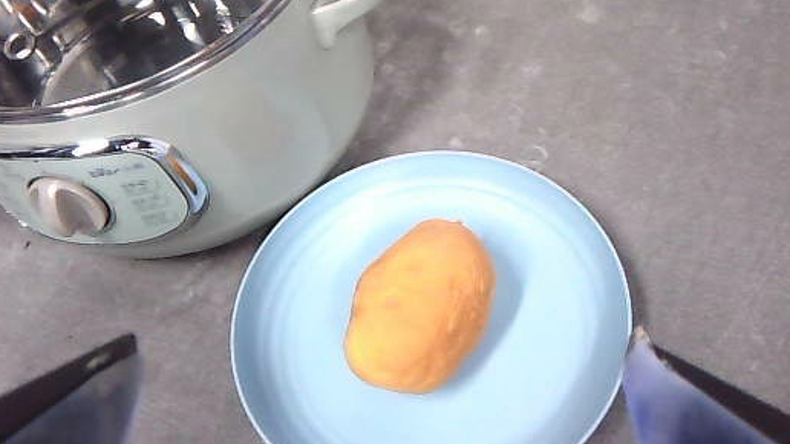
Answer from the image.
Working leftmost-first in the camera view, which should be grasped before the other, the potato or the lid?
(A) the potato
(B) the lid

(B)

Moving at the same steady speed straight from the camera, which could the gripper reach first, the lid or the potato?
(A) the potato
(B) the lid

(A)

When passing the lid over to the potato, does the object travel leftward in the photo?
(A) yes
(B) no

(B)

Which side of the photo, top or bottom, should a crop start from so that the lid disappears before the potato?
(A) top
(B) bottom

(A)

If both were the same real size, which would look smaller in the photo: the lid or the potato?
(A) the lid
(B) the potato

(A)

